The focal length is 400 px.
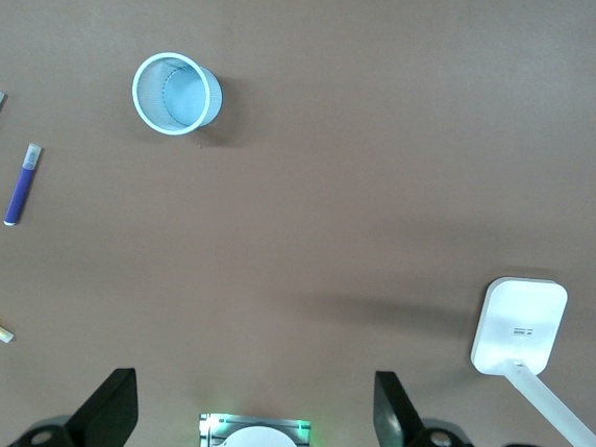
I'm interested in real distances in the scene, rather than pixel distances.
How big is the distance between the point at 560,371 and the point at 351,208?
455 millimetres

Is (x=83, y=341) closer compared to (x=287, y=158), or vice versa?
(x=287, y=158)

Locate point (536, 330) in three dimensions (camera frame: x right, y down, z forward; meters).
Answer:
(0.372, 0.168, 0.632)

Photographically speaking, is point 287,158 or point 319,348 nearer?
point 287,158

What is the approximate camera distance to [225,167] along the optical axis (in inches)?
22.79

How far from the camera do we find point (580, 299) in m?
0.639

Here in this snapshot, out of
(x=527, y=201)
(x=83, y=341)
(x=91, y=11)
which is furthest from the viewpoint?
(x=83, y=341)

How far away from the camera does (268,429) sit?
0.685 meters

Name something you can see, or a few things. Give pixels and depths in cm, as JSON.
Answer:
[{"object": "pale blue cup", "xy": [175, 95], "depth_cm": 54.7}]

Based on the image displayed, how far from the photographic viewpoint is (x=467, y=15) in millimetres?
530

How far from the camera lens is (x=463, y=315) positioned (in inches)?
25.39

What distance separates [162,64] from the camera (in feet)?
1.557

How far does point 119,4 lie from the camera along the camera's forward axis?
0.521 m

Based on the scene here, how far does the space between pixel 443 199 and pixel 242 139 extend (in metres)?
0.304

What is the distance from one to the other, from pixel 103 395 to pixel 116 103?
0.519m

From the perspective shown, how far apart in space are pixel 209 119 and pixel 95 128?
17.5cm

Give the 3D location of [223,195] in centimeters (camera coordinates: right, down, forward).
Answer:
(-10.9, -4.1, 59.0)

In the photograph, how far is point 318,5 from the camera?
0.524 meters
